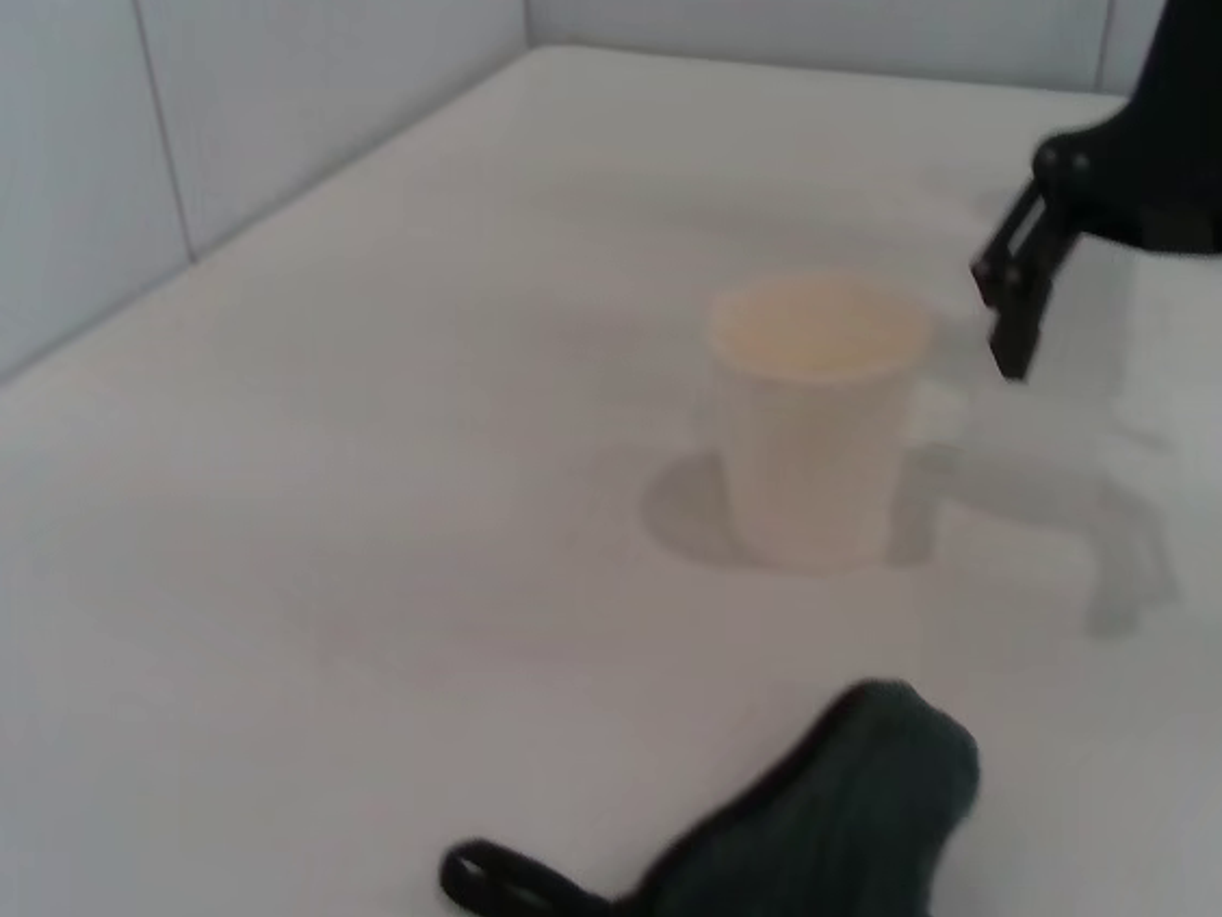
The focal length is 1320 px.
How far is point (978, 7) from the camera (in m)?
0.81
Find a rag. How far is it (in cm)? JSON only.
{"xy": [833, 816], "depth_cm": 31.9}
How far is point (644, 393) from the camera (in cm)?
52.5
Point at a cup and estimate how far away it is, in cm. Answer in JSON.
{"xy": [822, 425], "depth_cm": 39.4}
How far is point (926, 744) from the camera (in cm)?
33.3
